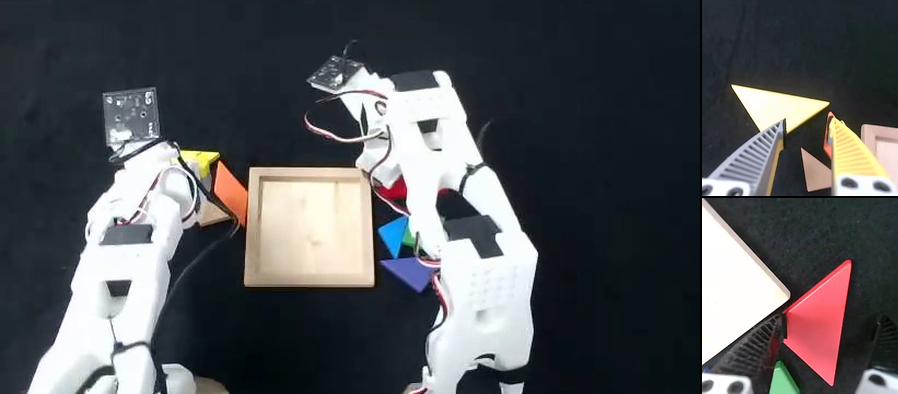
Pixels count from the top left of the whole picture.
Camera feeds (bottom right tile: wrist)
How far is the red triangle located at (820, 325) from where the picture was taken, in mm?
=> I'd estimate 131 millimetres.
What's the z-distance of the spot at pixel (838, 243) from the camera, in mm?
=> Somewhere near 108 millimetres.
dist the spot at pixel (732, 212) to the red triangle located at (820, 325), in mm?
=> About 89 millimetres apart.
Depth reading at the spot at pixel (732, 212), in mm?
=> The spot at pixel (732, 212) sits about 100 millimetres away.
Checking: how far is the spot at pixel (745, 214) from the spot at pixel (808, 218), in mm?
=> Looks like 34 millimetres.
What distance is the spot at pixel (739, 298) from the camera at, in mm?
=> The spot at pixel (739, 298) sits about 121 millimetres away.
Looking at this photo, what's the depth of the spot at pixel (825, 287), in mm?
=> Depth: 118 millimetres.
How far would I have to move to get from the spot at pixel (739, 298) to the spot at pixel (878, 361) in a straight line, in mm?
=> Approximately 88 millimetres.
